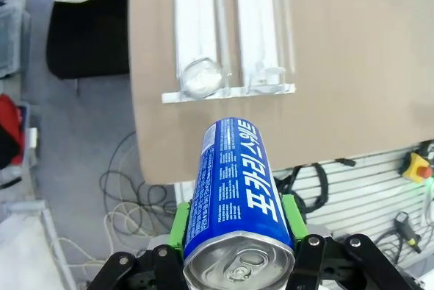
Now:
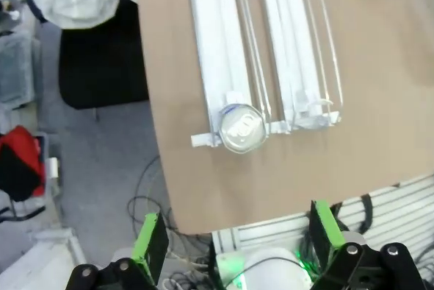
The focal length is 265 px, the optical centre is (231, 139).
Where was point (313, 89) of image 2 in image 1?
[271, 59]
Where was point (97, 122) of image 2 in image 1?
[77, 95]
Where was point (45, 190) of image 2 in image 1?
[23, 160]
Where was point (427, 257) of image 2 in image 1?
[385, 243]
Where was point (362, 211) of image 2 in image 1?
[317, 186]
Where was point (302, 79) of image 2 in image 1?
[262, 52]
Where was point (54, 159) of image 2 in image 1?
[34, 129]
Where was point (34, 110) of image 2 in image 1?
[18, 81]
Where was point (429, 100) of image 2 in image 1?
[384, 84]
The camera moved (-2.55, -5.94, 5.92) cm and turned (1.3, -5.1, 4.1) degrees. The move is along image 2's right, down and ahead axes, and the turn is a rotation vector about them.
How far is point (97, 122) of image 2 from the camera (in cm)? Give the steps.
In image 1: (77, 95)
Lens distortion: too large to triangulate
Estimated depth ~ 127.5 cm
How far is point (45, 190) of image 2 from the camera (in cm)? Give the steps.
In image 1: (23, 160)
Lens distortion: too large to triangulate
Estimated depth ~ 114.0 cm
